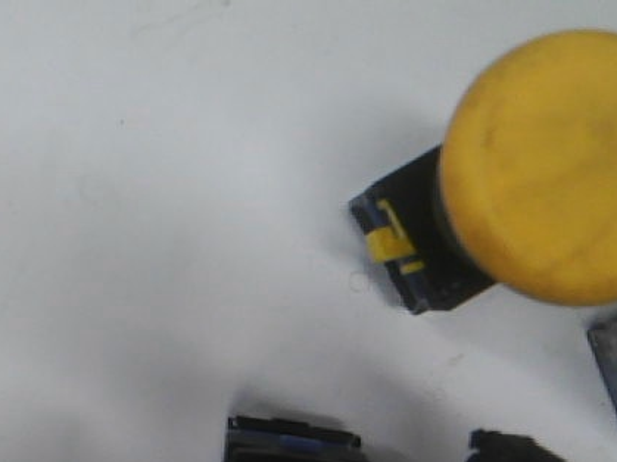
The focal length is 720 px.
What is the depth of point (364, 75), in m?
0.175
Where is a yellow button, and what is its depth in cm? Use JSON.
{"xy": [566, 158], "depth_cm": 10.0}
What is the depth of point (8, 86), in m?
0.175
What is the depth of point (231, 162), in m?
0.175
